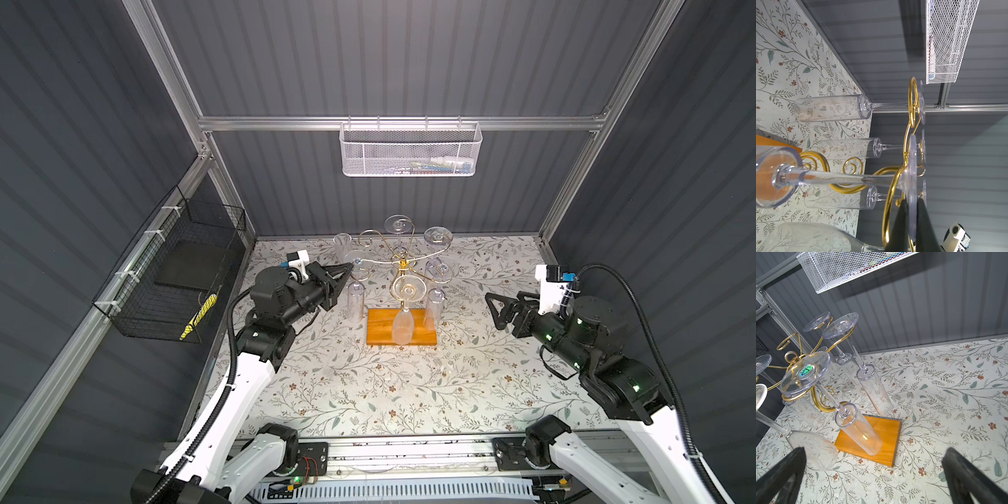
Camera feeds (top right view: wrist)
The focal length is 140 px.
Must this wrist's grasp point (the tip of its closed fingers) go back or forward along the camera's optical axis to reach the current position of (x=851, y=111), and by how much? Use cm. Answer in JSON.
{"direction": "forward", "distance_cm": 17.8}

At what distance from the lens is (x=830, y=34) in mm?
563

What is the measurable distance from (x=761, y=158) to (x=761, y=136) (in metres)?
0.26

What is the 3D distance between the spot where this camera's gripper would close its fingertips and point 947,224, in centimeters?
77.2

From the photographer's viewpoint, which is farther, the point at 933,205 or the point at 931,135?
the point at 931,135

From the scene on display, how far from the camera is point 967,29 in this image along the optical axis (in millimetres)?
318

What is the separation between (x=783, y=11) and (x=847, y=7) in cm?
16.4

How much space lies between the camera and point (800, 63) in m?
0.45

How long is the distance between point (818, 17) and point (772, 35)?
19.4cm

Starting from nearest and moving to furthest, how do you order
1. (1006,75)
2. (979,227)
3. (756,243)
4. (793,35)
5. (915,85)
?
1. (915,85)
2. (756,243)
3. (793,35)
4. (1006,75)
5. (979,227)

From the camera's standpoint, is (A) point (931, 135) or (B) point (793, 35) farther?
(A) point (931, 135)

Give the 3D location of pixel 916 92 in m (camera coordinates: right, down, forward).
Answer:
(0.047, -0.042, 0.182)

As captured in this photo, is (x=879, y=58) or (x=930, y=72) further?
(x=879, y=58)

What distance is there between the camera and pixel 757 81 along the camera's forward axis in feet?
1.16

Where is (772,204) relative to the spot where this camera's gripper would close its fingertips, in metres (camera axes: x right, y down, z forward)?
(-0.099, 0.004, 0.033)

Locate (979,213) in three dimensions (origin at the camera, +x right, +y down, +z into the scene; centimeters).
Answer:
(49.3, 41.8, 62.4)

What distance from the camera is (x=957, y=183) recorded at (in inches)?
27.62

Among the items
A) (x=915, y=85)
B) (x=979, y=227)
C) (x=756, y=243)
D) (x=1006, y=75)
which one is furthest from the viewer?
(x=979, y=227)

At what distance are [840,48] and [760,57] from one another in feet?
1.02

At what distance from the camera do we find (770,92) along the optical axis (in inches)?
14.81

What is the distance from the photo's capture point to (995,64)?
502 mm

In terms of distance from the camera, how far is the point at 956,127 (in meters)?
0.80

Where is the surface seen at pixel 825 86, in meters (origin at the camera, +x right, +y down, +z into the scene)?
(-0.185, -0.127, 0.538)

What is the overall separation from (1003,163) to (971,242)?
41.4cm

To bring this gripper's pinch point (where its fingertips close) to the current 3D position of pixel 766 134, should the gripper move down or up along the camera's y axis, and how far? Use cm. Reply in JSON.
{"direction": "up", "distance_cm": 3.3}

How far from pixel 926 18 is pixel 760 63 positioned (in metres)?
0.37

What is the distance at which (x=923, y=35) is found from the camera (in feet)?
1.55
